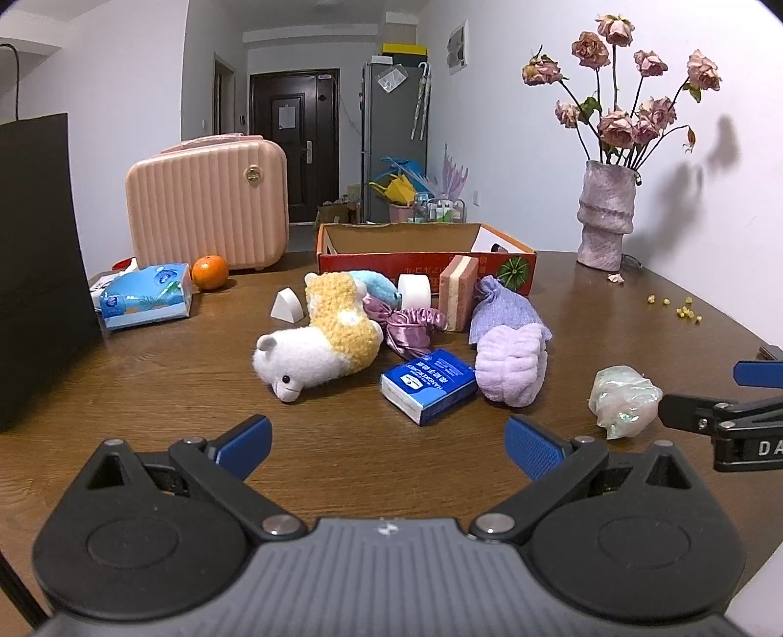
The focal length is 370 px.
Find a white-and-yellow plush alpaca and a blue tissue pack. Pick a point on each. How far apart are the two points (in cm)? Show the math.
White-and-yellow plush alpaca: at (341, 341), depth ≈ 31.9 cm
Blue tissue pack: at (156, 293), depth ≈ 42.4 cm
Offset in the image plane ≈ 28.1 cm
Depth offset = 42.4 - 31.9 = 10.5 cm
Total distance = sqrt(offset in the image plane^2 + depth offset^2) = sqrt(28.1^2 + 10.5^2) = 30.0 cm
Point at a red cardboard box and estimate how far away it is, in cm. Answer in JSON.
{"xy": [406, 255], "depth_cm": 49.0}
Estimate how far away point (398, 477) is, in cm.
24.2
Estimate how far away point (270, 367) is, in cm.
30.1
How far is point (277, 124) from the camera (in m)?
4.071
